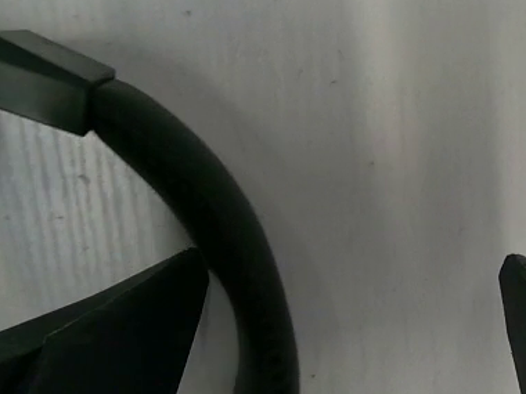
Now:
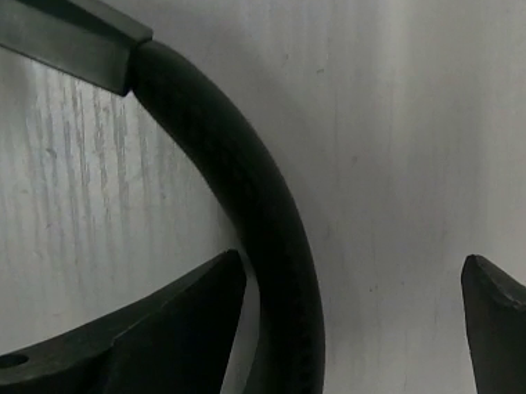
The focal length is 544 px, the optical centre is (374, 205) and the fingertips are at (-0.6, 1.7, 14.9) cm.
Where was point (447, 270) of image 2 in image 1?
[466, 265]
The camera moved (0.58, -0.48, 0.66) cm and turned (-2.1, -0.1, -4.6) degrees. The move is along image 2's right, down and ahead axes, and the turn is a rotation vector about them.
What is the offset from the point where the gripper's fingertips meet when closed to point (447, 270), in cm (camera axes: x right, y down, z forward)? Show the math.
Match in image 1: (466, 265)
Lens distortion: small
Corrected for the turn = (466, 265) rotated by (2.1, 0.1, 4.6) degrees = (462, 252)
Disparity in y = 252 - 270 = -18 px
Pixels from centre = 252 - 205 = 47 px
Depth = (focal length × move down - pixels from centre × move ahead) / disparity = (544 × (-0.48) - 47 × 0.66) / (-18) = (-261.12 - 31.02) / (-18) = -292.14 / (-18) = 16.2 cm
Right of the camera = (x - centre x) × depth / focal length = (447 - 374) × 16.2 / 544 = 2.2 cm
Down from the camera = (y - centre y) × depth / focal length = (270 - 205) × 16.2 / 544 = 1.9 cm
From the fingertips = (right, down, depth) - fingertips = (2.2, 1.9, 16.2) - (-0.6, 1.7, 14.9) = (2.8, 0.2, 1.3) cm
Between the fingers? maybe
